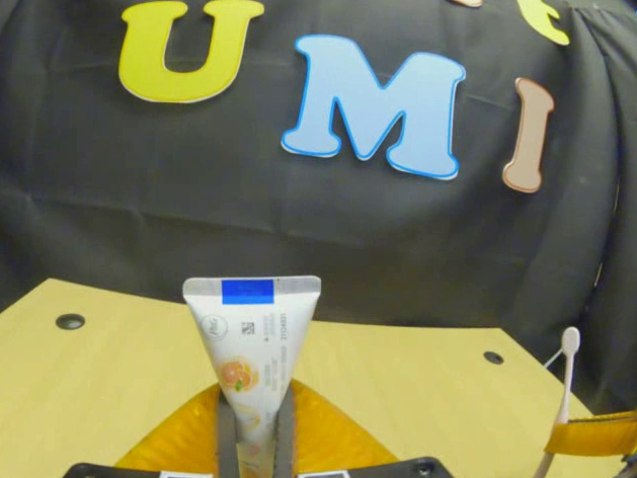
Relative to the camera, the white toothpaste tube at (252,352) sits at a depth of 97 millimetres.
Ranking the surface at (288,361) and the wooden desktop at (32,403) by depth, the farther comes out as the wooden desktop at (32,403).
The surface at (92,133) has a depth from the camera of 536 millimetres.
In this image, the depth of the surface at (251,111) is roughly 585 millimetres.
The surface at (496,94) sits 627 millimetres from the camera.
Between the surface at (401,228) and the surface at (67,348), the one more in the foreground is the surface at (67,348).
The distance between the lens and the surface at (409,201) is 679 millimetres.
